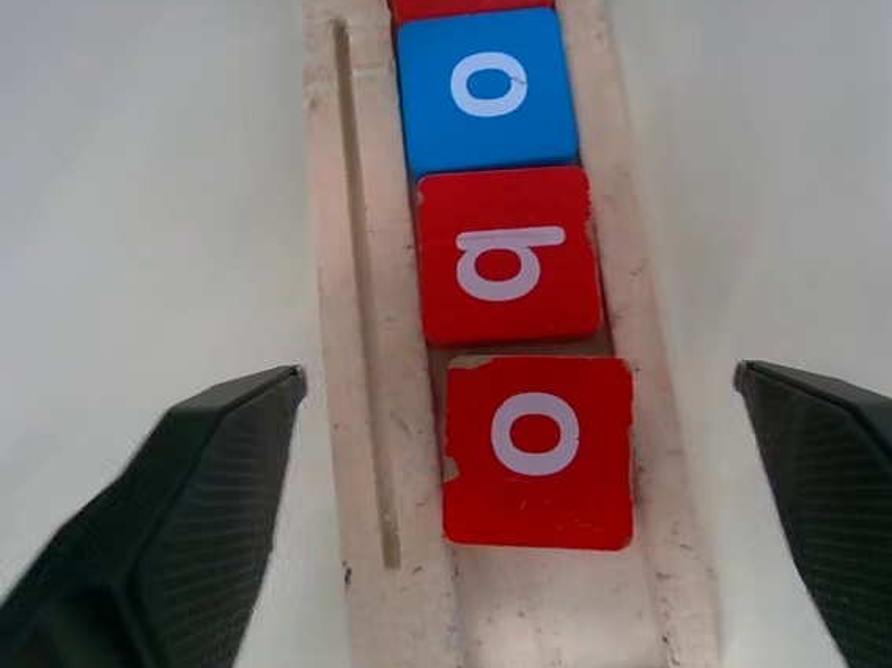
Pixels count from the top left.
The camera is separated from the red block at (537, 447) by 9.8 centimetres.
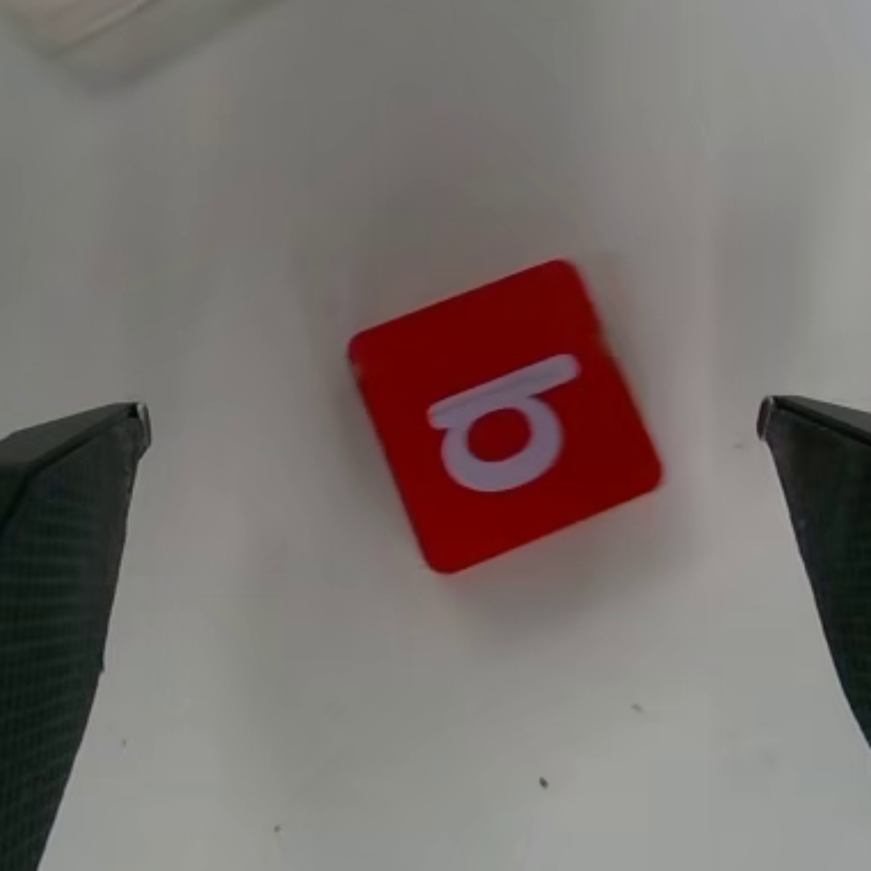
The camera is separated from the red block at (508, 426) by 11.2 centimetres.
